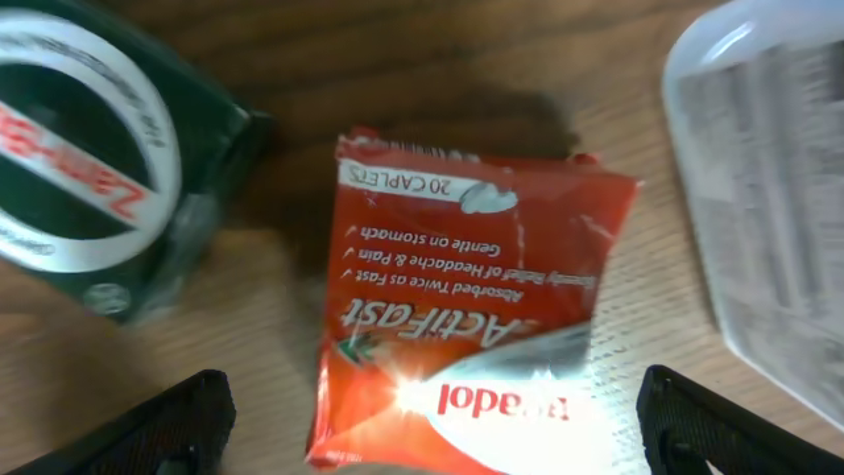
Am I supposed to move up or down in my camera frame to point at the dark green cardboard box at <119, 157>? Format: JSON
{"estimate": "up"}
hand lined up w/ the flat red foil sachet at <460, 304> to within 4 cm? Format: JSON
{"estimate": true}
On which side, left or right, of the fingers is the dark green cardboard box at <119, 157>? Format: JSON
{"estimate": "left"}
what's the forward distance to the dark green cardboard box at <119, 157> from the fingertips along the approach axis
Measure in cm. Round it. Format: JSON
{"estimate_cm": 2}
